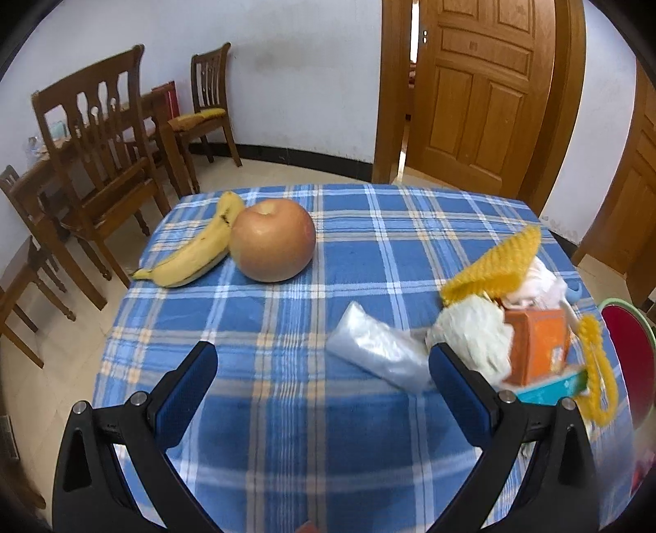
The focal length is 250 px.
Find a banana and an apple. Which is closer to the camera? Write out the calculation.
Banana: pixel (206, 250), depth ≈ 20.5 cm
Apple: pixel (274, 234), depth ≈ 17.7 cm
Compare the depths: 17.7 < 20.5
Answer: apple
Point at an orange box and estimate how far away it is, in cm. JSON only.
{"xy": [531, 365], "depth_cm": 10.3}
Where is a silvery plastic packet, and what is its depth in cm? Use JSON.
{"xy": [363, 341], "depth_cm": 15.2}
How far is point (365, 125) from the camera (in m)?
1.167
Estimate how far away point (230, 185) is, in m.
1.467
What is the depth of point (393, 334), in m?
0.153
